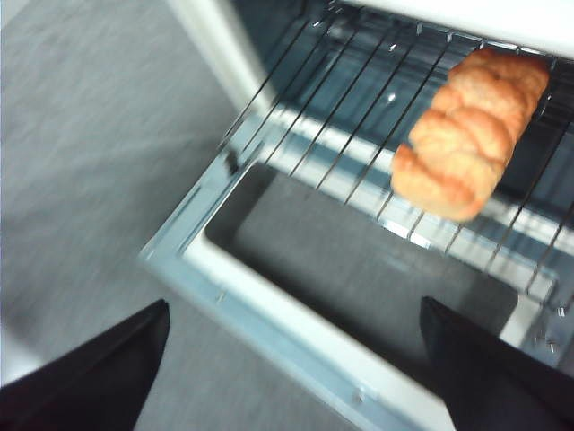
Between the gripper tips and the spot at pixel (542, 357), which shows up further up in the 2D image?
the gripper tips
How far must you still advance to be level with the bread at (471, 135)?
11.1 cm
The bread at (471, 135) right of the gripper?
yes
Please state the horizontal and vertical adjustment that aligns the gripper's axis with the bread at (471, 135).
9.3 cm to the right, 3.3 cm up
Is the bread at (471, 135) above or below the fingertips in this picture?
above
